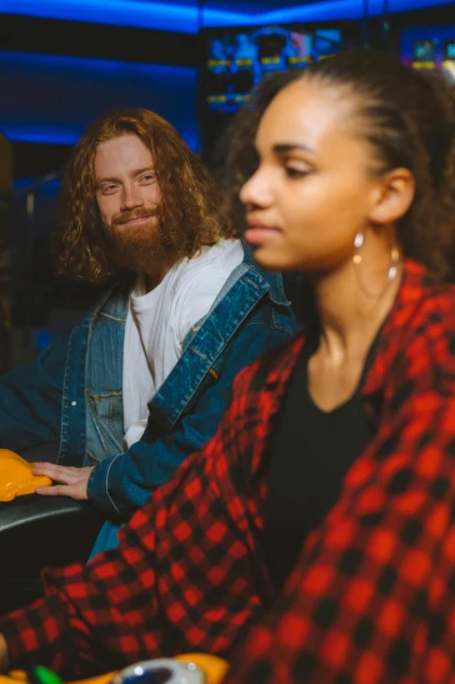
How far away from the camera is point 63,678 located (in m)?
1.30

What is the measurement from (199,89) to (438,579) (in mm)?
6104

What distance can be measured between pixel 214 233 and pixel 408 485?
120 cm

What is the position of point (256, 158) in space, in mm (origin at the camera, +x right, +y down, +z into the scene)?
(35, -217, 1262)

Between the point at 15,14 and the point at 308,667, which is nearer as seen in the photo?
the point at 308,667

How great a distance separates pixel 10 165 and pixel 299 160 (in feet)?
13.6

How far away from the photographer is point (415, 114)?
1.10 metres

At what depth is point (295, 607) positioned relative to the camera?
0.86m

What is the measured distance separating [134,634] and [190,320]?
0.69 m

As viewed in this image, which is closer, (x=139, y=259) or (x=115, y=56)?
(x=139, y=259)

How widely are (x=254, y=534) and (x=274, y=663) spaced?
40cm

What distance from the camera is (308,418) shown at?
46.0 inches

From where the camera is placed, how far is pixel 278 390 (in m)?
1.21

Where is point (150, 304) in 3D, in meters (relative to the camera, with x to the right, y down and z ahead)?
(-0.14, -0.07, 1.99)

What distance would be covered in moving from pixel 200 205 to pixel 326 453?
3.17ft

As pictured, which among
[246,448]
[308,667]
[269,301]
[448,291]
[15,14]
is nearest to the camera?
[308,667]

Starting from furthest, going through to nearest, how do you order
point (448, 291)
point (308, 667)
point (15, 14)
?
point (15, 14) → point (448, 291) → point (308, 667)

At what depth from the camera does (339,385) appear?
1.15 metres

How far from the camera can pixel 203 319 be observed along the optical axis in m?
1.80

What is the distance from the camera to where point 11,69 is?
8.70 m

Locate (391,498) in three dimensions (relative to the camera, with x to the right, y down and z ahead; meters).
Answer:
(0.13, 0.13, 0.88)

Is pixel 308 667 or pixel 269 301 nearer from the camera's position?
pixel 308 667

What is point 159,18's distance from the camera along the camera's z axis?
870cm
